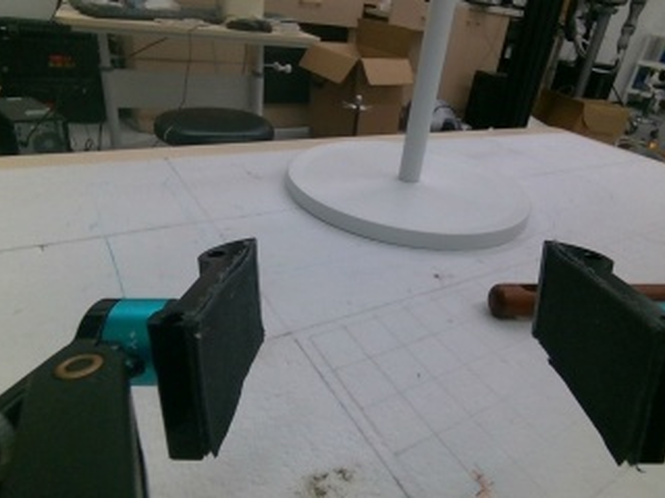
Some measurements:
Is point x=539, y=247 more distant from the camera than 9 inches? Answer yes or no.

Yes

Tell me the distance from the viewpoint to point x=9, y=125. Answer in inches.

From where the picture was taken, point x=9, y=125 is about 57.9 inches away.

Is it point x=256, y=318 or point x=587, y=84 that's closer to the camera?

From the camera's viewpoint, the closer of point x=256, y=318 and point x=587, y=84 is point x=256, y=318.

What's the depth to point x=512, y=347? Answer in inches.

The camera sees point x=512, y=347 at a depth of 8.9 inches.

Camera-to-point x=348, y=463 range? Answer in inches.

Along the camera's viewing axis, point x=348, y=463 is 6.4 inches out.

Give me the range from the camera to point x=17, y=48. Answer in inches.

Judging by eye, point x=17, y=48 is 93.9 inches from the camera.

